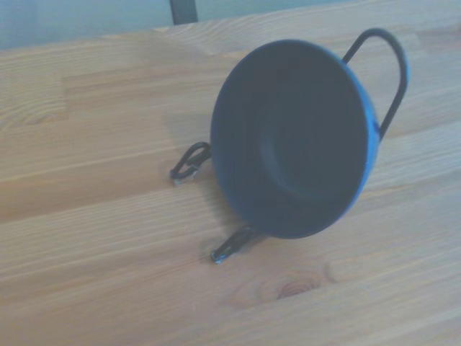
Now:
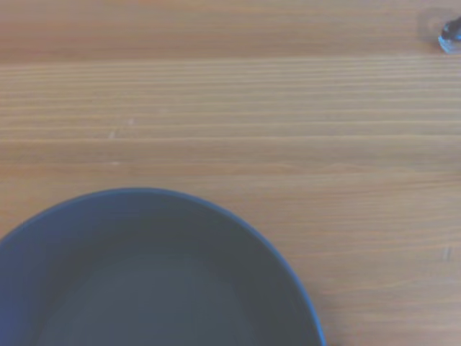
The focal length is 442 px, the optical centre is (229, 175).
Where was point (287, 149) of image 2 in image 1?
[91, 264]
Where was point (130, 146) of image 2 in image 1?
out of view
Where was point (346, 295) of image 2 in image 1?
out of view
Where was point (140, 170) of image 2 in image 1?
out of view
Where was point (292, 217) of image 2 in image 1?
[99, 308]
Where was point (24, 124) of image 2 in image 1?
out of view
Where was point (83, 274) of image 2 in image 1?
out of view
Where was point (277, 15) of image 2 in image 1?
[75, 179]
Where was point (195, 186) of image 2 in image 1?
[29, 304]
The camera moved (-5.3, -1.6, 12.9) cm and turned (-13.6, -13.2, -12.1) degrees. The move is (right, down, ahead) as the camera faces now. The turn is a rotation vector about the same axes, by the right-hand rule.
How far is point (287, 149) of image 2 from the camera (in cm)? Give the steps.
In image 1: (91, 264)
Lens distortion: small
Without the rotation = (91, 264) rotated by (13.6, 13.2, 12.1) degrees = (194, 138)
Disparity in x = 194 - 287 = -93 px
Pixels from centre = 194 - 229 = -35 px
Depth = (focal length × move right - pixels from centre × move ahead) / disparity = (442 × (-5.3) - (-35) × 12.9) / (-93) = (-2342.6 - (-451.5)) / (-93) = -1891.1 / (-93) = 20.3 cm
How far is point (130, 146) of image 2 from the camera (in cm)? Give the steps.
In image 1: out of view, so can't triangulate
Depth by eye ≈ 20.9 cm
